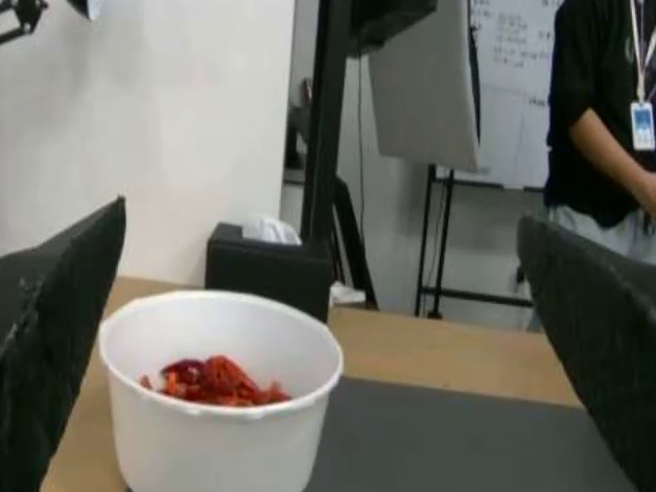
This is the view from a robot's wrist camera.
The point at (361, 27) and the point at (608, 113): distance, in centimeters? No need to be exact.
103 cm.
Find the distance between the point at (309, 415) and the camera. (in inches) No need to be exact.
17 in.
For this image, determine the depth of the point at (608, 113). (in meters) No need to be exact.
1.65 m.
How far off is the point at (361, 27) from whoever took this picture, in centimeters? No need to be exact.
100 cm.
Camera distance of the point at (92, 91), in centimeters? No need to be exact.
86 cm.
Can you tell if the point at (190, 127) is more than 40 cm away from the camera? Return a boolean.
True
